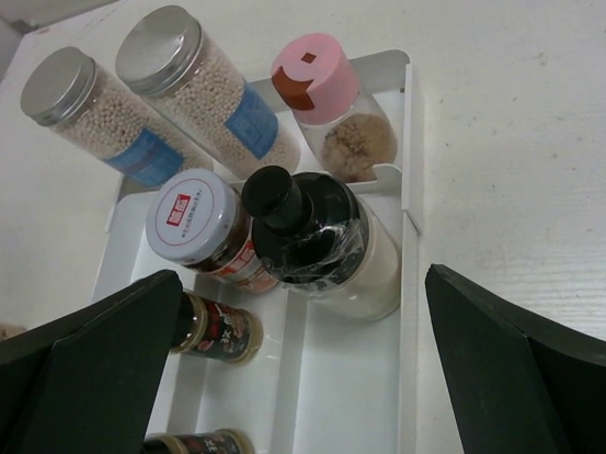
> Would the pink-capped jar seen at (320, 86) be more than 400 mm from the camera in this shot? Return a boolean.
False
> What's the depth of the white-and-red-capped jar seen at (199, 223) in this frame?
258 mm
> Depth reading at the point at (201, 347)?
270 mm
> From the camera, how far is the point at (480, 416)?
101 mm
> How far is it from the point at (201, 347) over to the pink-capped jar seen at (320, 86)?
174 mm
> Estimate the camera's range to the point at (4, 315).
465 mm
> Measure how far the point at (4, 315) and the point at (595, 111) are from each other.
573 mm
